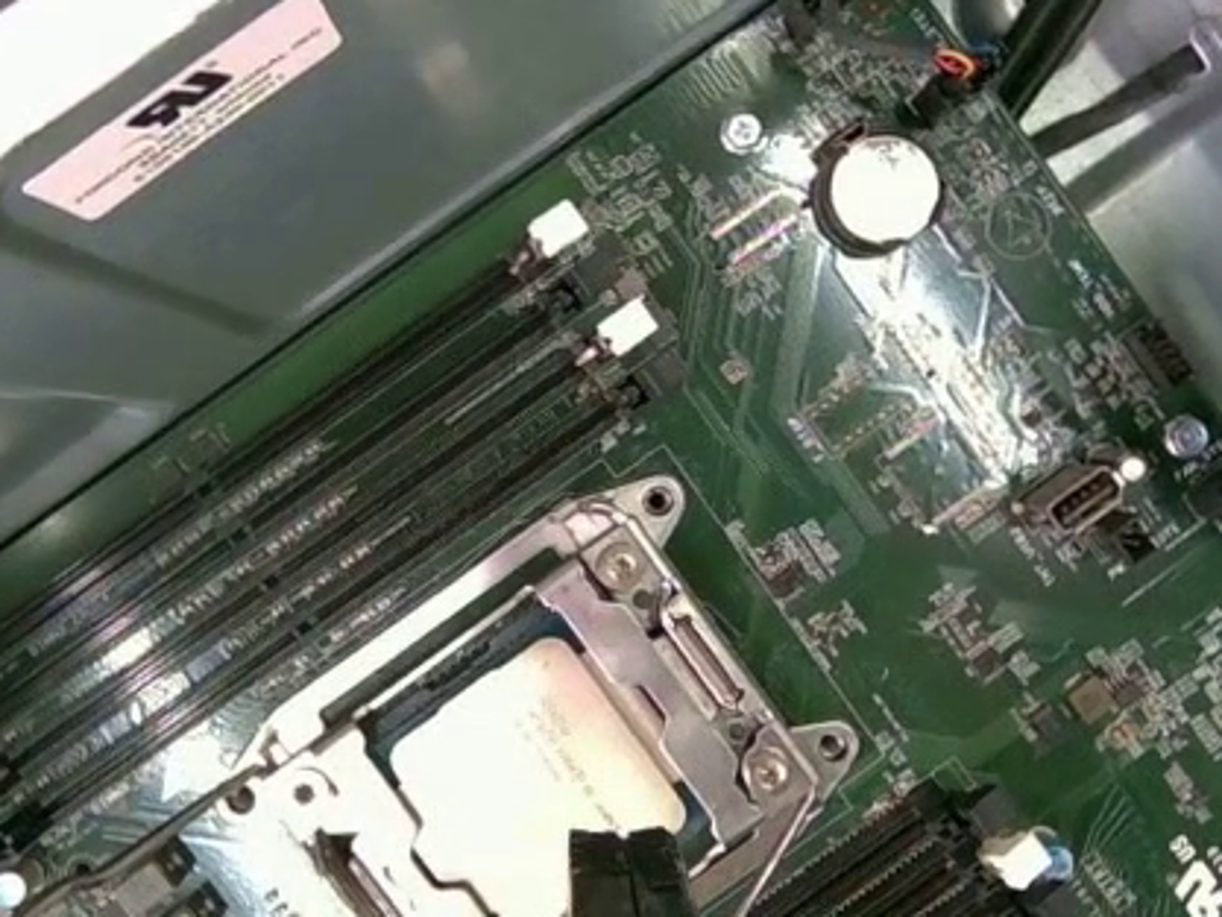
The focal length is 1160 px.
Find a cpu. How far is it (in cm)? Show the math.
Location: (505, 763)
Edge pixels: (428, 866), (623, 721)
Span in pixels = √((623 - 428)² + (866 - 721)²) = 243 px
Physical span ≈ 4.3 cm
Depth = focal length × physical span / span in pixels = 1160 × 4.3 / 243 = 20.5 cm
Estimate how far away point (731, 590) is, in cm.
21.5
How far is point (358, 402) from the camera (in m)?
0.211
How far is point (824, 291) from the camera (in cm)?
21.5
